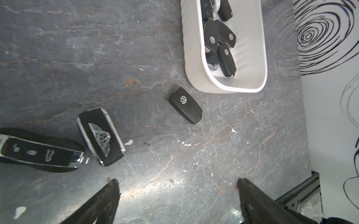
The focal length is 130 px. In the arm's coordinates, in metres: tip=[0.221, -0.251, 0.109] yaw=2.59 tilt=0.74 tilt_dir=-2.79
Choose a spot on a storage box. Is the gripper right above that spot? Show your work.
Storage box: at (191, 63)
Spot straight below the gripper: (143, 155)
Offset right in the picture ≈ 0.064 m
Offset up in the picture ≈ 0.132 m
Picture right, in the arm's axes = (cos(yaw), sin(yaw)) = (cos(2.59), sin(2.59)) = (-0.852, 0.524)
Picture up, in the arm's axes = (-sin(yaw), cos(yaw)) = (-0.524, -0.852)
Move = offset right * picture right + offset up * picture up = 0.064 * (-0.852, 0.524) + 0.132 * (-0.524, -0.852) = (-0.124, -0.079) m
New position = tip + move = (0.221, -0.251) + (-0.124, -0.079) = (0.097, -0.330) m
Distance to move = sqrt((-0.124)^2 + (-0.079)^2) = 0.147 m
Lined up (within 0.02 m)? 0.147 >= 0.02, so no
